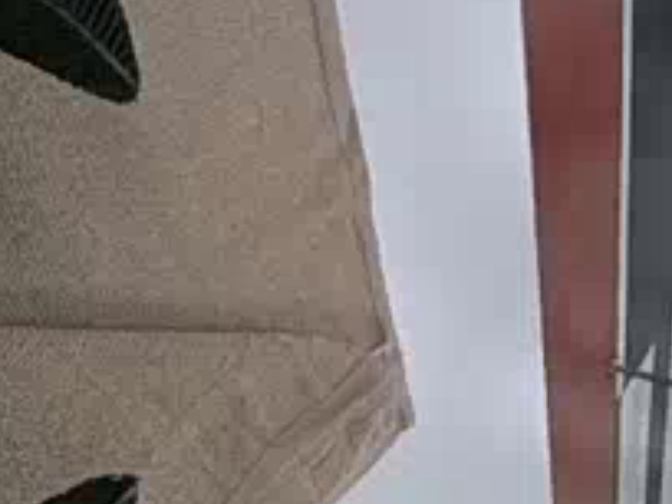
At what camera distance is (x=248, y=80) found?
30.2 cm

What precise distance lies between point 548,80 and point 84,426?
230.1cm

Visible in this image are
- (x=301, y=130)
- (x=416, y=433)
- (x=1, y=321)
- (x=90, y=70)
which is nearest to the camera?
(x=90, y=70)

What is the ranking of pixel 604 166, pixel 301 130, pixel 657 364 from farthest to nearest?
pixel 657 364, pixel 604 166, pixel 301 130

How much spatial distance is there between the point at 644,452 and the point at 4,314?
473.9 centimetres

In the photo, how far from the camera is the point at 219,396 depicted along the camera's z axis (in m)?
0.313

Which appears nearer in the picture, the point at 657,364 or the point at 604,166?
the point at 604,166

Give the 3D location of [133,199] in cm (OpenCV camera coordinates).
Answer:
(-7.2, -1.9, 27.1)

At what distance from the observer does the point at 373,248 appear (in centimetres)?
38.3

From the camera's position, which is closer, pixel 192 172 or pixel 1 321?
pixel 1 321

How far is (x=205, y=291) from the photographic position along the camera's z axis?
0.998ft

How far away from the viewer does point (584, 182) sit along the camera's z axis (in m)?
2.725

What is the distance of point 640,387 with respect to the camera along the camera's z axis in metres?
3.925

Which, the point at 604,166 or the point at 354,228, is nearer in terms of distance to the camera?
the point at 354,228

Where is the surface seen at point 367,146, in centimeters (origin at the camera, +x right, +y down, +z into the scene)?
(1.7, -5.4, 36.9)

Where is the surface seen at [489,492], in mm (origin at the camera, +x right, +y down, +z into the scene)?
(126, 198, 566)

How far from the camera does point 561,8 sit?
2.308 metres

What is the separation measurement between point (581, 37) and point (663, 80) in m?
1.039

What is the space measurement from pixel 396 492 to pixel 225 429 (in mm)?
177

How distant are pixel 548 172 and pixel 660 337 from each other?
2.143 m

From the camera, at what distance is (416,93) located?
1.289ft

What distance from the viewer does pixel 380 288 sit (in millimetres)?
394

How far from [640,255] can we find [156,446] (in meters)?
3.536
